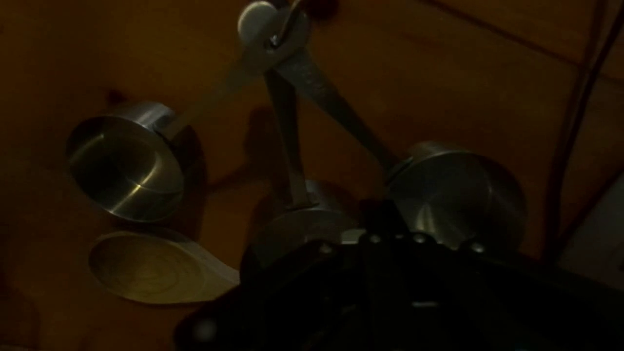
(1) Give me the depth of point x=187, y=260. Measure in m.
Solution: Approximately 0.235 meters.
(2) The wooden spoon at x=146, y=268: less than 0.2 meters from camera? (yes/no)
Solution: No.
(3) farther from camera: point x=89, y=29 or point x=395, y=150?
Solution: Point x=395, y=150.
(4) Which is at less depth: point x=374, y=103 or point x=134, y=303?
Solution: Point x=374, y=103.
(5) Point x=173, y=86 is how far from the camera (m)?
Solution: About 0.197 meters.
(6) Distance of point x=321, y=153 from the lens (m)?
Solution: 0.221 meters from the camera.
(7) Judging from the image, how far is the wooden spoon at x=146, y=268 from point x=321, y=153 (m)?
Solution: I get 0.139 meters.
